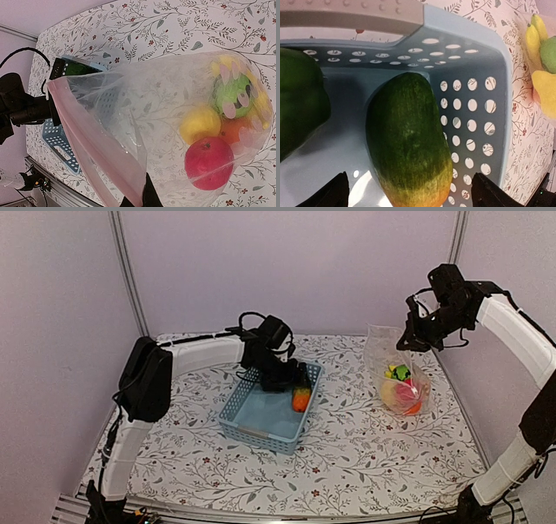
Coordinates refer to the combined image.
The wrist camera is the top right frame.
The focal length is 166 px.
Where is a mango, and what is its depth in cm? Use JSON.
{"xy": [404, 136], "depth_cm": 9.3}
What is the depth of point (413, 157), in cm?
9.4
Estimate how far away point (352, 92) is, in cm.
12.5
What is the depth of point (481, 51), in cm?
8.7
